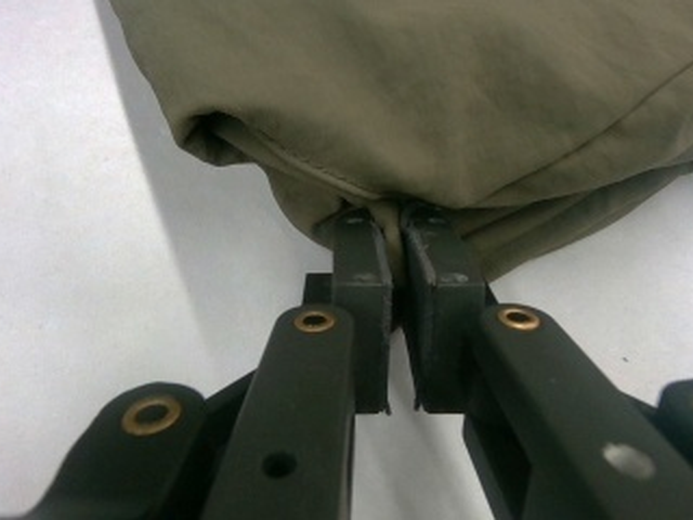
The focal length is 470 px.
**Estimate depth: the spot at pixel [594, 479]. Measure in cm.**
I'd say 4.0 cm.

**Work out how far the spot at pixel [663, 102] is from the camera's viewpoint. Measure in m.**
It's about 0.076 m away.

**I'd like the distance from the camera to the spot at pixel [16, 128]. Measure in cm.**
Its depth is about 12.6 cm.

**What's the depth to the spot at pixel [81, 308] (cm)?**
I'd estimate 10.9 cm.

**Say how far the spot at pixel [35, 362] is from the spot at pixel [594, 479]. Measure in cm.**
Looks like 11.0 cm.

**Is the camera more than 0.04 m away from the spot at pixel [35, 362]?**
yes

